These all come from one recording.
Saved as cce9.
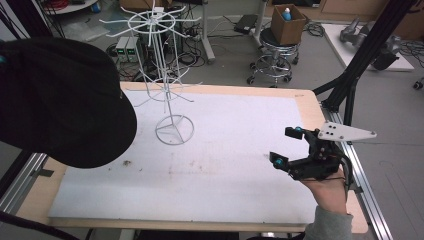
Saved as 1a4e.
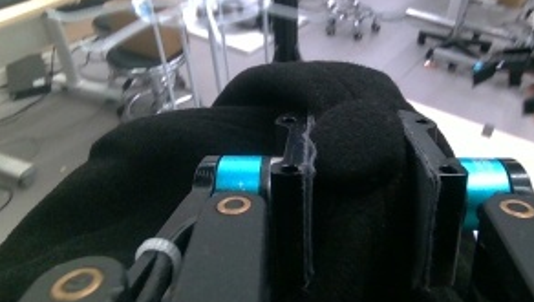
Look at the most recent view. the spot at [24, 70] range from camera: 226 cm
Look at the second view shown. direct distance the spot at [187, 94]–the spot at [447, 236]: 202 cm
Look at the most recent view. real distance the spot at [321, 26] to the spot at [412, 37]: 65 cm
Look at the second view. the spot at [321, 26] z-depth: 279 cm
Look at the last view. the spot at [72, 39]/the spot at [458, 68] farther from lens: The spot at [72, 39]
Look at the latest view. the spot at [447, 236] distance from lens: 8 cm
